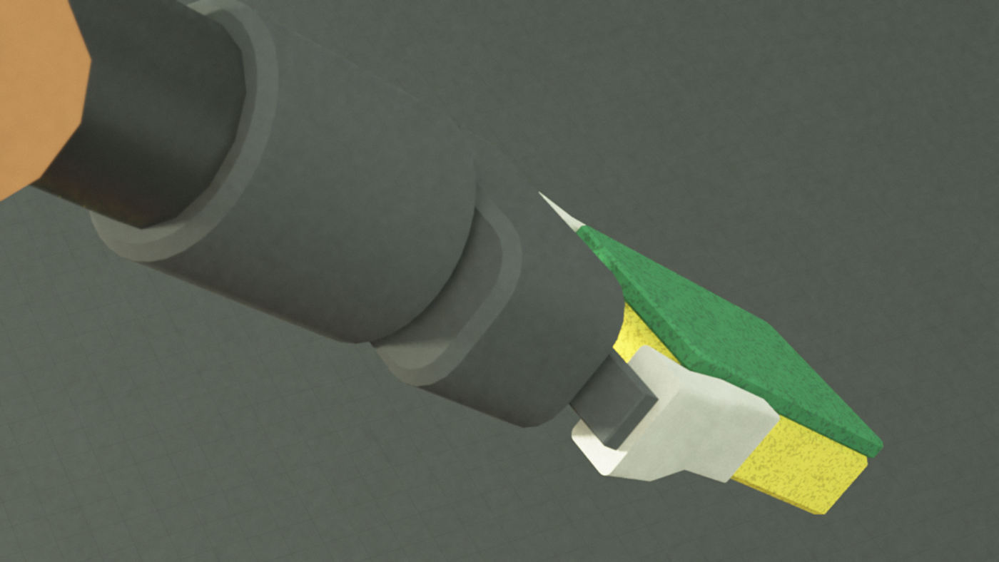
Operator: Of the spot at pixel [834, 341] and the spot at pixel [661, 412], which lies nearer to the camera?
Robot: the spot at pixel [661, 412]
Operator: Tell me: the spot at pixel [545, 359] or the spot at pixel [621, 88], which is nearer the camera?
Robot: the spot at pixel [545, 359]
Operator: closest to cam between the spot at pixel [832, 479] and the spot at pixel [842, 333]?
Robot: the spot at pixel [832, 479]
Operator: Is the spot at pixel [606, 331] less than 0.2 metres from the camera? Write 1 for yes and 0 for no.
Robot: 0
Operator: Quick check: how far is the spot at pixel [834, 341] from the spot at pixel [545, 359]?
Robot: approximately 0.664 metres
